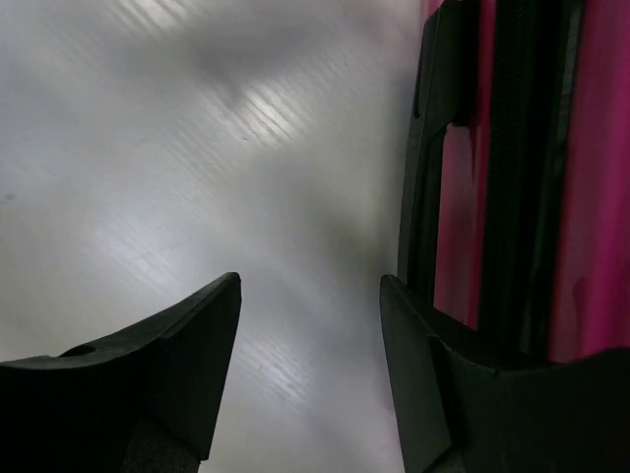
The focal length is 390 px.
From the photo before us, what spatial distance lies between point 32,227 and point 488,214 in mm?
236

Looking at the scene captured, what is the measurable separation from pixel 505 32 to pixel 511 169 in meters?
0.044

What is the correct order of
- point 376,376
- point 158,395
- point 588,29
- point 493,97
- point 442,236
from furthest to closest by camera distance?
point 376,376 → point 442,236 → point 493,97 → point 588,29 → point 158,395

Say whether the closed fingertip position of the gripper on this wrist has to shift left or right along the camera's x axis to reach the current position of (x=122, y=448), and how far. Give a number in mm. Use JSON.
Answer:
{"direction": "left", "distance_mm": 30}

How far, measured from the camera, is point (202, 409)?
10.4 centimetres

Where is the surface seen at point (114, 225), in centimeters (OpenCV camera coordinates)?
(-12.1, -0.5, 22.1)

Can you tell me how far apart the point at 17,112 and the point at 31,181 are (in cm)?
3.7

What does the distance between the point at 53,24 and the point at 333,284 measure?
20.9cm

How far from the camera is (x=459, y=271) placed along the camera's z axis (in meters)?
0.153

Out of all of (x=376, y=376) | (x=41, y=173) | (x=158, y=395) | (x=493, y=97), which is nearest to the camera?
(x=158, y=395)

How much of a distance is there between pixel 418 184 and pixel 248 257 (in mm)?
116

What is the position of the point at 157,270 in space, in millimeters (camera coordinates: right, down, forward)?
(-99, 22, 229)

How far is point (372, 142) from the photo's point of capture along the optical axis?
0.231 m

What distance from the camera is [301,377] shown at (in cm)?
25.3

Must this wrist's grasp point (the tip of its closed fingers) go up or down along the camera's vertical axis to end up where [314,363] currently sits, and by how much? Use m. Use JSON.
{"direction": "down", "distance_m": 0.066}

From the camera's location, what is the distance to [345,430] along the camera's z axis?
264 mm

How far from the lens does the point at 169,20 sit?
0.206 meters

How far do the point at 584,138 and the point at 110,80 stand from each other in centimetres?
22.1

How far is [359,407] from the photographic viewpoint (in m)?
0.263

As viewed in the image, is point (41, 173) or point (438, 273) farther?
point (41, 173)

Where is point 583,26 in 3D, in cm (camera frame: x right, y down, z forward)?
(6.8, -5.5, 10.1)

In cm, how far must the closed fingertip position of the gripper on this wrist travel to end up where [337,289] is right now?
9.9

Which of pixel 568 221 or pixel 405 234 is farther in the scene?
pixel 405 234

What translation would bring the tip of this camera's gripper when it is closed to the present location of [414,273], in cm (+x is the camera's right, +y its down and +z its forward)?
(4.7, -0.1, 2.4)

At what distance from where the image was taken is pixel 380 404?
0.867ft

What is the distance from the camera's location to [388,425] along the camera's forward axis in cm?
26.8

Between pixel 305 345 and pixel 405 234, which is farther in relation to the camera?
pixel 305 345
